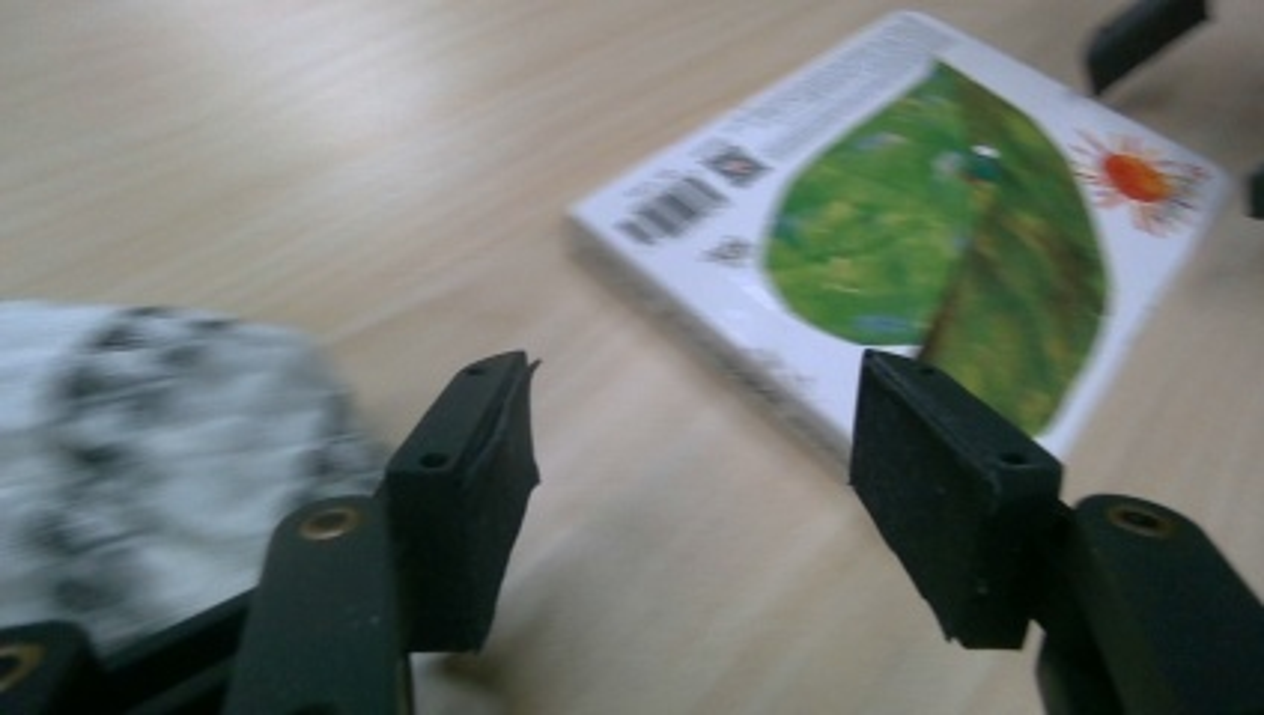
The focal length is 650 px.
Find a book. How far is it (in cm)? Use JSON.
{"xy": [919, 210], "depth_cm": 18.5}
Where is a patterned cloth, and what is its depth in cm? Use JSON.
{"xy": [183, 430], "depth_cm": 10.3}
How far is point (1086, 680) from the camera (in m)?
0.06
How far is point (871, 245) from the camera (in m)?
0.17
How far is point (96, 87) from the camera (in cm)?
20.3
